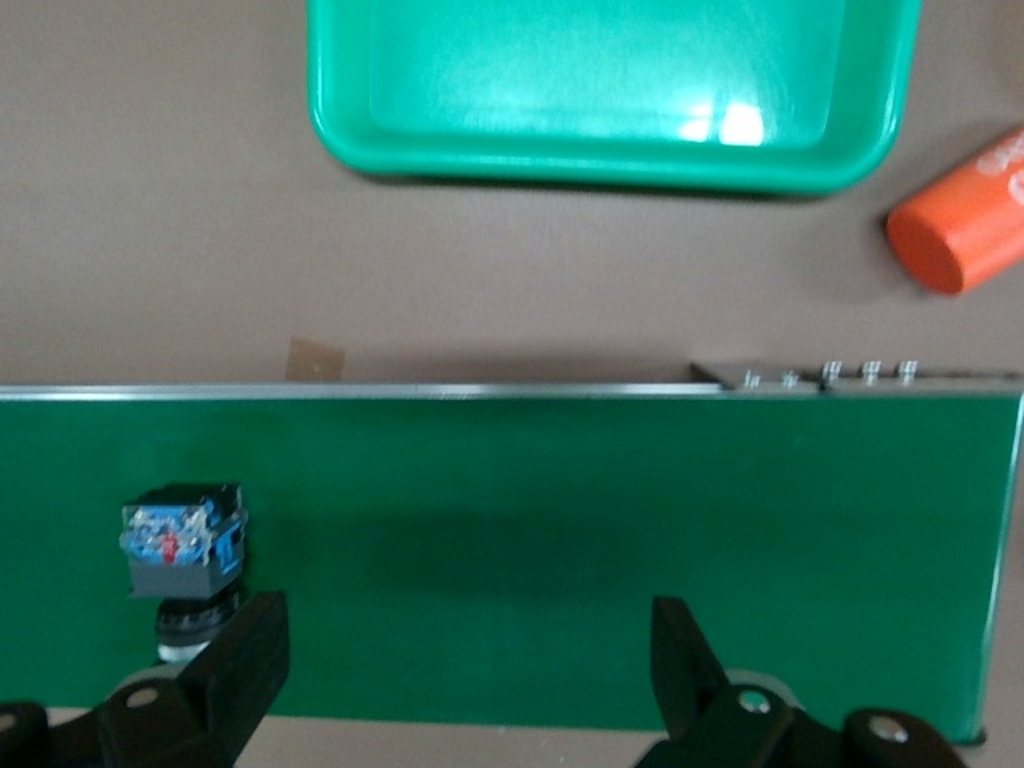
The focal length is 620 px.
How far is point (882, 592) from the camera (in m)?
0.247
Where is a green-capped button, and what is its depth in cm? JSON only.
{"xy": [184, 552], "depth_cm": 23.5}
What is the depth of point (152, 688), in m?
0.107
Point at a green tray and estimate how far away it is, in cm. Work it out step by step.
Position in the image: (608, 96)
Edges: (308, 97), (904, 97)
Apparent span = 904 − 308 = 596 px
True span ≈ 25.3 cm
Depth = focal length × true span ÷ apparent span = 620 × 25.3 ÷ 596 = 26.3 cm
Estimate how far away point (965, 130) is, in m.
0.275
